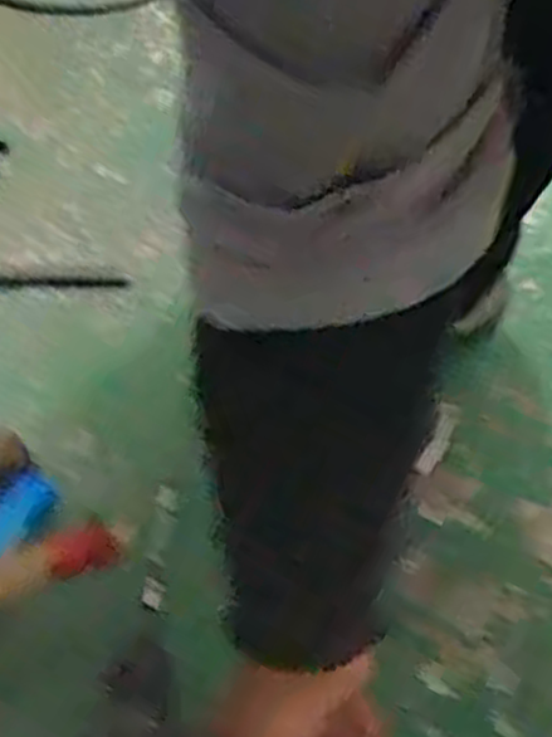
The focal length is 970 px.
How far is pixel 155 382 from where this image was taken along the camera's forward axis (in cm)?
89.1

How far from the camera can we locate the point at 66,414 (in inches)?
33.20

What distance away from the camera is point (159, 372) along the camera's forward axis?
2.948 ft

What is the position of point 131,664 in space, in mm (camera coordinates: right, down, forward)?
(-102, 208, 663)

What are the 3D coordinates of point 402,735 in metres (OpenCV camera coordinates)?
(0.086, 0.249, 0.648)

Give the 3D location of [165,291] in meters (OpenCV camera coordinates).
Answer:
(-0.108, -0.073, 0.945)

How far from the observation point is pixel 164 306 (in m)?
0.94

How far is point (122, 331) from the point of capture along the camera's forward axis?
916 mm

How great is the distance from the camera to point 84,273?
0.95 metres

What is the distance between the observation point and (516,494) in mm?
793

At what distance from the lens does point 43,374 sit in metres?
0.86

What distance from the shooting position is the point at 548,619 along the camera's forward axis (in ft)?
2.41
